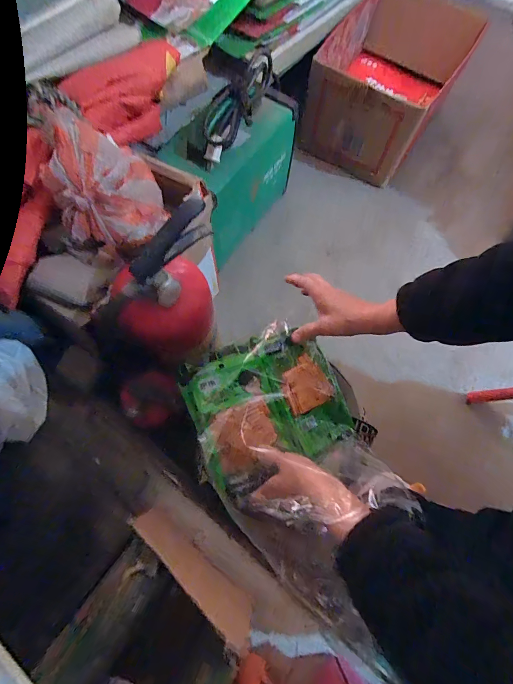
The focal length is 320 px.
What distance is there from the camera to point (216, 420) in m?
0.417

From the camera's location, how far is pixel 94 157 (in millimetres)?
391

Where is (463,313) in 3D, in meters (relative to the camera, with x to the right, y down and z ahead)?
(0.232, -0.032, 0.358)

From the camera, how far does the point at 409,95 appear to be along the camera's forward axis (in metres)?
1.024

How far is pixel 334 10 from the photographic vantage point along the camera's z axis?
814mm

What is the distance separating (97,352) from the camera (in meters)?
0.537

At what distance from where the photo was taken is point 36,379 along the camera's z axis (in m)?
0.450

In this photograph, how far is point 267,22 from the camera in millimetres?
718

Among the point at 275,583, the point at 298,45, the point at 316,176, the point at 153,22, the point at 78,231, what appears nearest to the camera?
the point at 78,231

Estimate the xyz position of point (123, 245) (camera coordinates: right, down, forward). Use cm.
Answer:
(-18.7, -13.6, 45.1)

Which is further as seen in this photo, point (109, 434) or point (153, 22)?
point (153, 22)

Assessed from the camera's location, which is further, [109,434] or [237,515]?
[109,434]

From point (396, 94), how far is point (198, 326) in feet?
3.590

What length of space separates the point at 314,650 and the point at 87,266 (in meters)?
0.626

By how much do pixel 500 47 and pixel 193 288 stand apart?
5.084ft

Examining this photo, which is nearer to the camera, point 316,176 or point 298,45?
point 298,45

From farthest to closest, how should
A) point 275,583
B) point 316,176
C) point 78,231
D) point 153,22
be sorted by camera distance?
point 316,176 → point 153,22 → point 275,583 → point 78,231

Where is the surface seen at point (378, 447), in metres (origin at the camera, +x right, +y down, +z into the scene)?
(0.259, 0.224, 0.679)

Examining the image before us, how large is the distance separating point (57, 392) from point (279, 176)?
0.710m

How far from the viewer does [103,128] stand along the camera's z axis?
1.633 feet

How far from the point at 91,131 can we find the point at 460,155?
1.215m

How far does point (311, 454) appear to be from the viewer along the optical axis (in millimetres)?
438

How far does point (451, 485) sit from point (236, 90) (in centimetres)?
86.9
